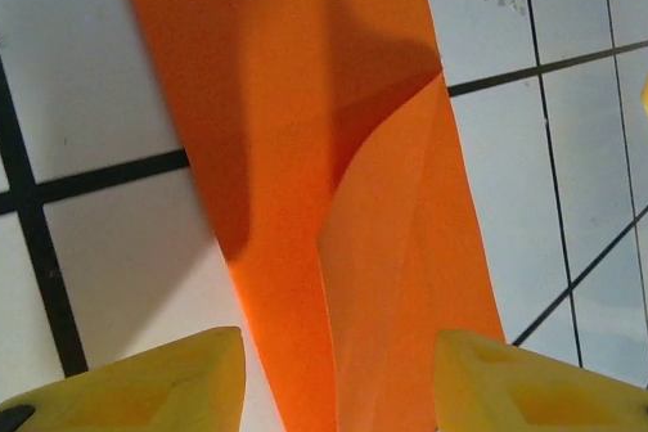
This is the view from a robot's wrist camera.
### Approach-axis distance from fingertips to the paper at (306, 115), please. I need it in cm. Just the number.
5.0

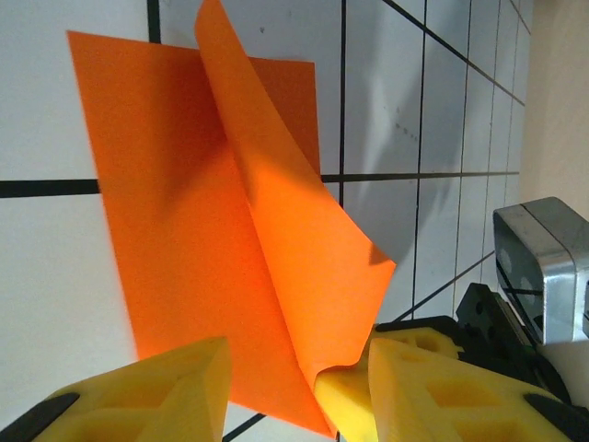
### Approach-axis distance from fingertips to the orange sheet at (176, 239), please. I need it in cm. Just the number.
3.4

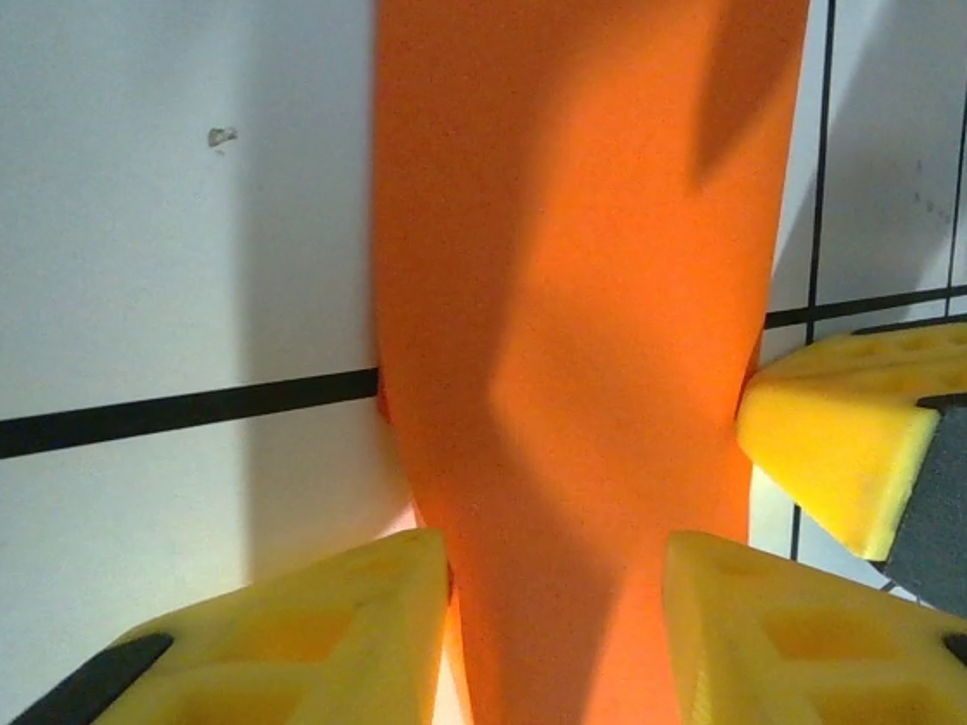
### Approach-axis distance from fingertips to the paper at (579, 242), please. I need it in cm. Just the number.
3.9

